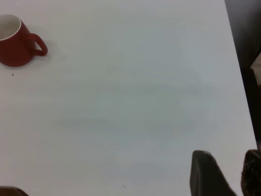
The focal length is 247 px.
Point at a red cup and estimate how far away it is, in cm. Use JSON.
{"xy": [12, 43], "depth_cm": 50.8}
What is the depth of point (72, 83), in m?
0.557
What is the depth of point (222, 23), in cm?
63.4
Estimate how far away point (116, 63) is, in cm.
58.2
